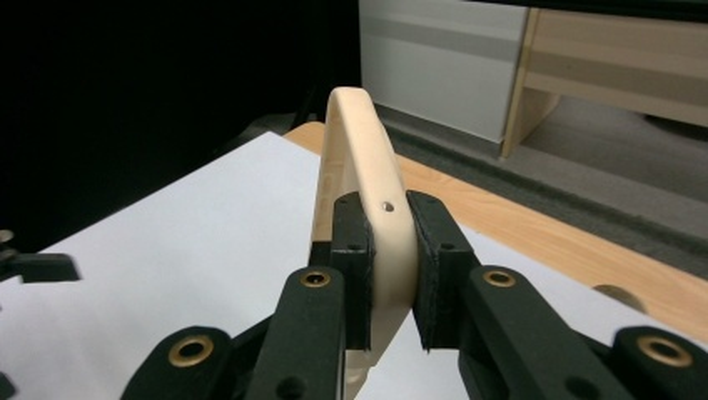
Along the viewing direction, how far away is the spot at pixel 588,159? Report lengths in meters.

1.492 meters

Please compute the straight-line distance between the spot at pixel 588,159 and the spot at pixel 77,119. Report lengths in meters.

1.836 meters

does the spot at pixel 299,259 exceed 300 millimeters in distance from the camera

yes

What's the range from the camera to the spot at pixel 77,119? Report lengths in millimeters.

1050 millimeters

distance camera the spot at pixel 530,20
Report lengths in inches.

46.6 inches

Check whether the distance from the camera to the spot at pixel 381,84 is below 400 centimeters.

yes

